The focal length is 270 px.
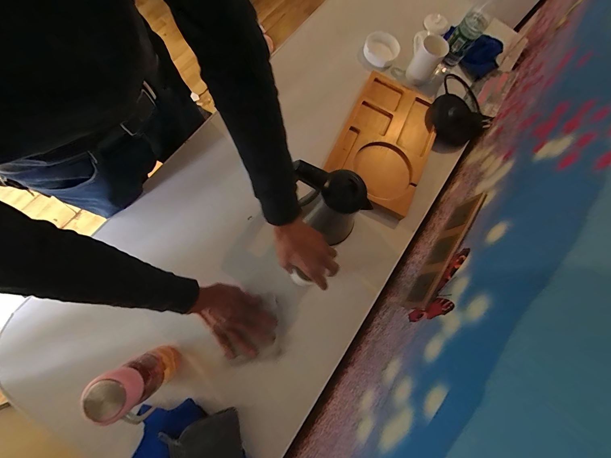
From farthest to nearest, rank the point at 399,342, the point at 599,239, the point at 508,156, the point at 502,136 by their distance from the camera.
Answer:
the point at 502,136 > the point at 508,156 > the point at 399,342 > the point at 599,239

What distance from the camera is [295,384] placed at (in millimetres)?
541

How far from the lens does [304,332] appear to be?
591 millimetres

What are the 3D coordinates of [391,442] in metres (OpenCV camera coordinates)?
(0.110, 0.272, 0.338)

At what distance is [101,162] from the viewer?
0.426m

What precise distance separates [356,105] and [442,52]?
23.1 cm

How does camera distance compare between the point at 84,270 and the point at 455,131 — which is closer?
the point at 84,270

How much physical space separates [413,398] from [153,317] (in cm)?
47.6

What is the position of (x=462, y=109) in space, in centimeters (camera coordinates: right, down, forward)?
(43.1, -32.8, 72.8)

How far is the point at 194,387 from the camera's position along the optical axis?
0.526 metres

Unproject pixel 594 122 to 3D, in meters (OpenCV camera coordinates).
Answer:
(0.364, -0.134, 0.335)

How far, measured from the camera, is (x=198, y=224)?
28.97 inches

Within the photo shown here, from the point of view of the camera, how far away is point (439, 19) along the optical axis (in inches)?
30.59

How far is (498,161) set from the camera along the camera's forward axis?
52.7cm

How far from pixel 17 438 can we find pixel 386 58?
4.351ft

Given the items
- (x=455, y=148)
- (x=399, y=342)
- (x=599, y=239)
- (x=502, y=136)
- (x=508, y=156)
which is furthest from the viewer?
(x=455, y=148)

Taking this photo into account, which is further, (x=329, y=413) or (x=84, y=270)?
(x=329, y=413)

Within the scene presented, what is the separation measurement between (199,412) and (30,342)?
378 mm

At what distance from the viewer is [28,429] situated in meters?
0.637

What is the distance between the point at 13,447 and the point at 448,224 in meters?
1.084

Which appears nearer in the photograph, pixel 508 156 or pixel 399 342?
pixel 399 342

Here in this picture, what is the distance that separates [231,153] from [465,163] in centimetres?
60.2

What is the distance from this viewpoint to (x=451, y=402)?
31.5cm
